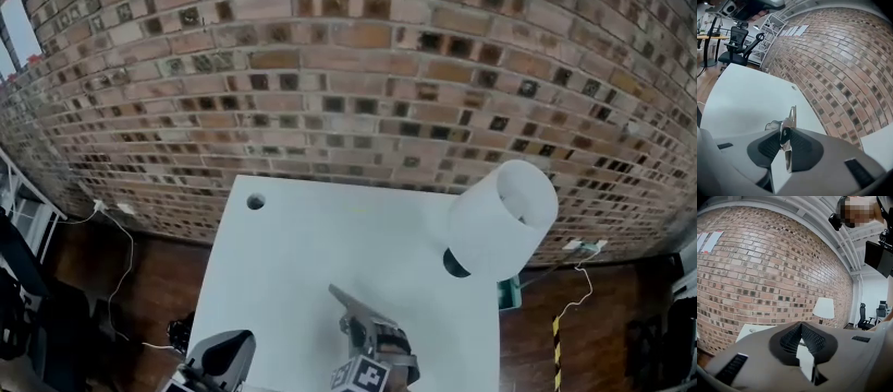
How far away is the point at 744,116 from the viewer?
0.434 ft

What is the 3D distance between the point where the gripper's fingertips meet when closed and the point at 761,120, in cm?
10.9

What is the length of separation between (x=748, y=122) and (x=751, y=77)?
0.249 metres

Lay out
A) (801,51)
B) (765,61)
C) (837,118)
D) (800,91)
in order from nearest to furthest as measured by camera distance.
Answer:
(837,118) < (800,91) < (801,51) < (765,61)

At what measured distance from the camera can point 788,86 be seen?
46.7 cm

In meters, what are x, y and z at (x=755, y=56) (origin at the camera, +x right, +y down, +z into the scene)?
(-1.749, -1.938, 1.924)

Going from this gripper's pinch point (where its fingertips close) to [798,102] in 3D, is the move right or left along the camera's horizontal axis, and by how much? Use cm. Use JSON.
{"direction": "right", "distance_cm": 4.7}

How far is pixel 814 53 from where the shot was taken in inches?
20.28

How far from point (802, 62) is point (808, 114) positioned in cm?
56.4

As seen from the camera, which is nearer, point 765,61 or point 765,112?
point 765,112

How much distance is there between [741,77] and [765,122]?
24.7 centimetres

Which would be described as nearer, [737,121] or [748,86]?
[737,121]

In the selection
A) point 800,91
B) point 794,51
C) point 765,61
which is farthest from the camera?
point 765,61

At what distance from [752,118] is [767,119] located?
5.5 centimetres

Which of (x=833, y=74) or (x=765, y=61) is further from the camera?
(x=765, y=61)

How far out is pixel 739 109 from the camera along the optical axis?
0.426 ft

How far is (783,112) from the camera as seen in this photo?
25.2cm

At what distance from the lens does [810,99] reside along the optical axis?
512mm

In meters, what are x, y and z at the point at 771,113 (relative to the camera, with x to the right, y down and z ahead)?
(-0.091, 0.061, 0.208)

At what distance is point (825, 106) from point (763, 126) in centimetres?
43.2

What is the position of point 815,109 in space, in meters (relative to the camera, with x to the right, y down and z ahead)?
(0.175, 0.100, 0.470)

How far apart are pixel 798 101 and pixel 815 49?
0.593m

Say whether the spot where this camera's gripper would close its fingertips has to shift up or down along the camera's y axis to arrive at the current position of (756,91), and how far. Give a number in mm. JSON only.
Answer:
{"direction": "up", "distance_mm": 82}

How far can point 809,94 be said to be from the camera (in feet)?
1.733

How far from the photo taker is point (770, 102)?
23.8 centimetres

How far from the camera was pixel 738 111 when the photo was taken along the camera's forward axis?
0.126 metres

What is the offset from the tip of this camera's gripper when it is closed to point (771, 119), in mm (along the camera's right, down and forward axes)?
(-63, 29, 86)
